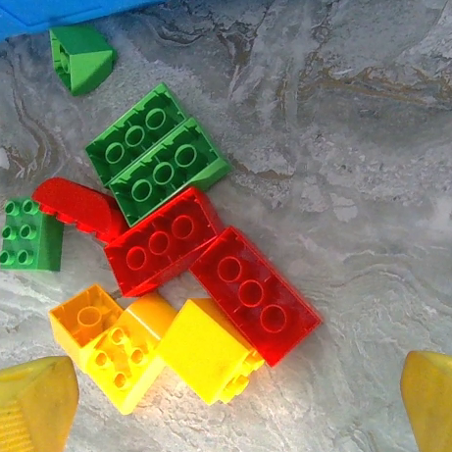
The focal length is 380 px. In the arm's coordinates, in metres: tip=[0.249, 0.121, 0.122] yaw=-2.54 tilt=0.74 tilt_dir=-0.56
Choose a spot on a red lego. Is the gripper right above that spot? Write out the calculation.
Red lego: at (264, 306)
Where the gripper would land: (314, 341)
Offset right in the image: about -0.021 m
Offset up in the image: about 0.018 m
Image right, in the arm's axes = (cos(yaw), sin(yaw)) = (cos(-2.54), sin(-2.54)) = (-0.824, -0.566)
Image up, in the arm's axes = (-sin(yaw), cos(yaw)) = (0.566, -0.824)
Move = offset right * image right + offset up * image up = -0.021 * (-0.824, -0.566) + 0.018 * (0.566, -0.824) = (0.027, -0.003) m
New position = tip + move = (0.249, 0.121) + (0.027, -0.003) = (0.276, 0.118) m
Length of the move = sqrt(0.027^2 + (-0.003)^2) = 0.027 m
Lined up (within 0.02 m)? 0.027 >= 0.02, so no
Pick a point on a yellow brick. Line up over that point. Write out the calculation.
Yellow brick: at (202, 347)
Where the gripper would land: (314, 341)
Offset right in the image: about -0.047 m
Offset up in the image: about -0.001 m
Image right, in the arm's axes = (cos(yaw), sin(yaw)) = (cos(-2.54), sin(-2.54)) = (-0.824, -0.566)
Image up, in the arm's axes = (-sin(yaw), cos(yaw)) = (0.566, -0.824)
Move = offset right * image right + offset up * image up = -0.047 * (-0.824, -0.566) + (-0.001) * (0.566, -0.824) = (0.038, 0.027) m
New position = tip + move = (0.249, 0.121) + (0.038, 0.027) = (0.287, 0.148) m
Length of the move = sqrt(0.038^2 + 0.027^2) = 0.047 m
Lined up before moving (within 0.02 m)? 0.047 >= 0.02, so no
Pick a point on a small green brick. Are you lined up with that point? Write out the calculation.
Small green brick: at (30, 232)
Where the gripper would land: (314, 341)
Offset right in the image: about -0.166 m
Offset up in the image: about 0.067 m
Image right, in the arm's axes = (cos(yaw), sin(yaw)) = (cos(-2.54), sin(-2.54)) = (-0.824, -0.566)
Image up, in the arm's axes = (-sin(yaw), cos(yaw)) = (0.566, -0.824)
Move = offset right * image right + offset up * image up = -0.166 * (-0.824, -0.566) + 0.067 * (0.566, -0.824) = (0.175, 0.039) m
New position = tip + move = (0.249, 0.121) + (0.175, 0.039) = (0.424, 0.160) m
Length of the move = sqrt(0.175^2 + 0.039^2) = 0.179 m
Lined up (within 0.02 m)? 0.179 >= 0.02, so no
